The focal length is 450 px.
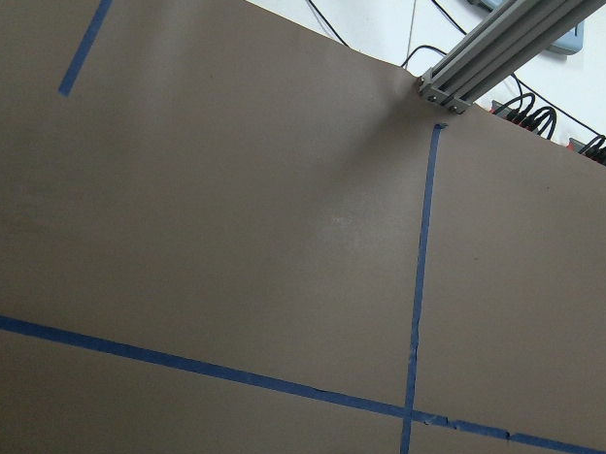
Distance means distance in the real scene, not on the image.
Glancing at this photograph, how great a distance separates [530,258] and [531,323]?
82mm

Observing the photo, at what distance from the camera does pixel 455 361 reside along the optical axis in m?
0.486

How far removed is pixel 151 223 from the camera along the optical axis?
41.0cm

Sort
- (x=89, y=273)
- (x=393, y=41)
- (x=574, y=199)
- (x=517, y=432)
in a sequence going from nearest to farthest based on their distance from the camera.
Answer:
1. (x=89, y=273)
2. (x=517, y=432)
3. (x=574, y=199)
4. (x=393, y=41)

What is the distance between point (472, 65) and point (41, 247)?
47.3cm

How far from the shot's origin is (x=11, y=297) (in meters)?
0.356

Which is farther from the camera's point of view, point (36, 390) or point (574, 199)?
point (574, 199)

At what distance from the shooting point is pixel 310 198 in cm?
47.7

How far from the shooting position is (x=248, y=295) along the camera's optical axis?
0.425 metres

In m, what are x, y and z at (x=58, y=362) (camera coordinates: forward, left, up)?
(0.355, 0.193, -0.107)

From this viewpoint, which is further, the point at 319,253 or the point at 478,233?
the point at 478,233

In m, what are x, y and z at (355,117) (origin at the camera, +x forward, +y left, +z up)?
(0.527, -0.062, 0.128)

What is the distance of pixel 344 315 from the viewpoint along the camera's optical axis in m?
0.454

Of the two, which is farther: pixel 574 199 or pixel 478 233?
pixel 574 199

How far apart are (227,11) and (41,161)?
0.259 metres

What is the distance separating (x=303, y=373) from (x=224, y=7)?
1.319 ft

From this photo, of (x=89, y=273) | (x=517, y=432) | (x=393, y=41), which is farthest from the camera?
(x=393, y=41)

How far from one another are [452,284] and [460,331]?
0.052m

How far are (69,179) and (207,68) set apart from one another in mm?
182

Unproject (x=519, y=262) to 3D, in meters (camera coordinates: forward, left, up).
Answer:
(0.557, -0.266, -0.044)

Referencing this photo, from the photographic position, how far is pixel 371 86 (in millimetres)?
549

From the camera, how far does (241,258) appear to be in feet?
1.417

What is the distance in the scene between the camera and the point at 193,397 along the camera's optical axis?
0.384 meters
